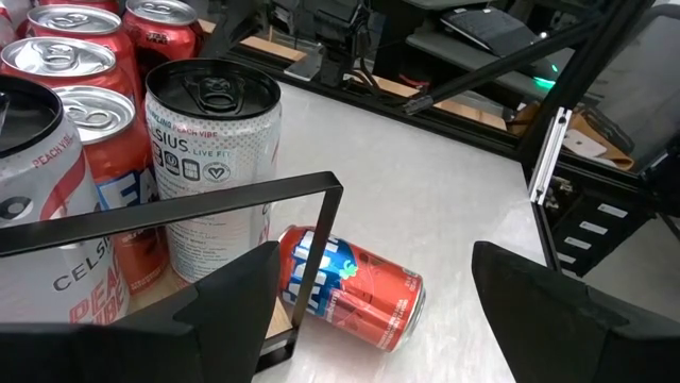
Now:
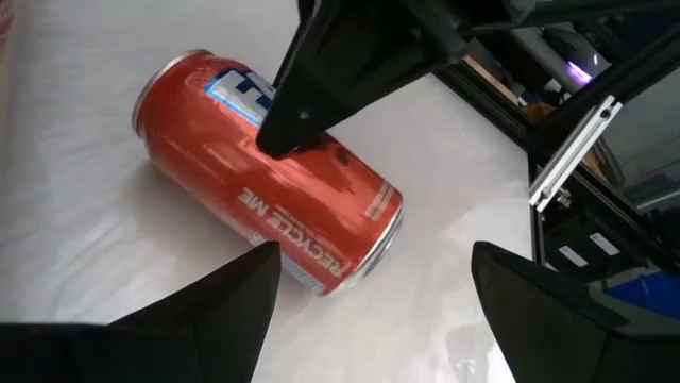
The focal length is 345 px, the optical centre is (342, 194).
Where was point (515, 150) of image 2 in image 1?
[510, 164]
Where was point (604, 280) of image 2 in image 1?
[625, 240]
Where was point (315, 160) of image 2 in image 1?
moved
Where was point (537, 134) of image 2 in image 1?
[522, 146]
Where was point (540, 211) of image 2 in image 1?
[541, 204]
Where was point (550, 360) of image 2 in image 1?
on the gripper
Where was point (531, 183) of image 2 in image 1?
[528, 186]
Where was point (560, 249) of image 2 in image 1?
[580, 225]
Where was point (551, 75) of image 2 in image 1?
[523, 93]
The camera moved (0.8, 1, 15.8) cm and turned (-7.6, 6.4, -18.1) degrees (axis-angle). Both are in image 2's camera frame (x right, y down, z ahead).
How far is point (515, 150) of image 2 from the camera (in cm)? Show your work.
Match in image 1: (510, 164)
Lens distortion: small
Without the rotation = (510, 164) rotated by (7.6, -6.4, 18.1) degrees = (474, 167)
Shift in x = 474 - 515 = -41 px
Pixels from centre = 474 - 342 = 132 px
Depth = (focal length × move right - pixels from centre × move ahead) / shift = (345 × 0.8 - 132 × 15.8) / (-41) = (276 - 2085.6) / (-41) = -1809.6 / (-41) = 44.1 cm
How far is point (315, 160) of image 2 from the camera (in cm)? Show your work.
Match in image 1: it moved, so can't triangulate
Depth by eye ≈ 14.0 cm
